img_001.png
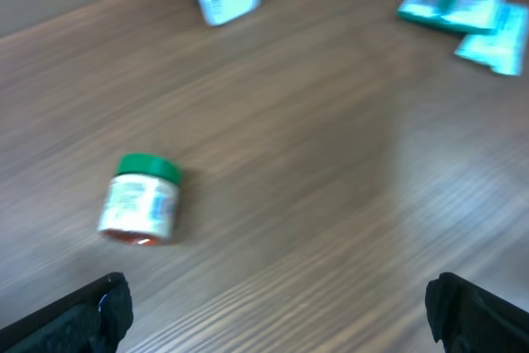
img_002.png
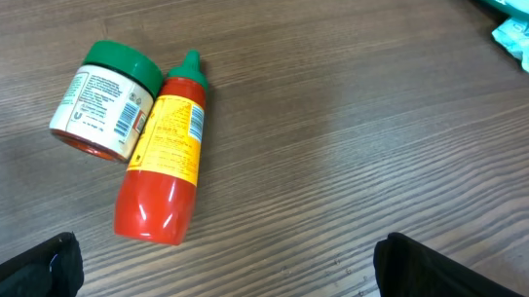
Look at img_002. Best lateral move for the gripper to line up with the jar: left.
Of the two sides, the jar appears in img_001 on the left.
